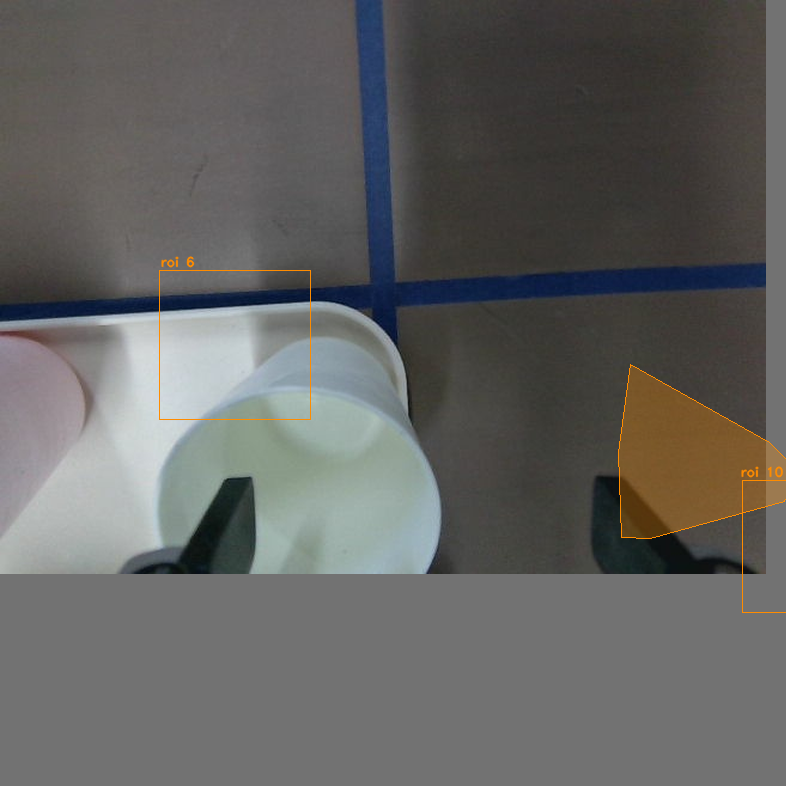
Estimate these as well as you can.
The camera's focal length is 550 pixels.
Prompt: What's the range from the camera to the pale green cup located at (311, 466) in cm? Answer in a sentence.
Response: The pale green cup located at (311, 466) appears at a camera distance of 23.3cm.

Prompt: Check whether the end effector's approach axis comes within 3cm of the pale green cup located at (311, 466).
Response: no

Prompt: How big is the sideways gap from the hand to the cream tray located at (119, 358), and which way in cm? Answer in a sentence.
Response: Centering the tool tip on the cream tray located at (119, 358) calls for a sideways translation of 12.1cm left.

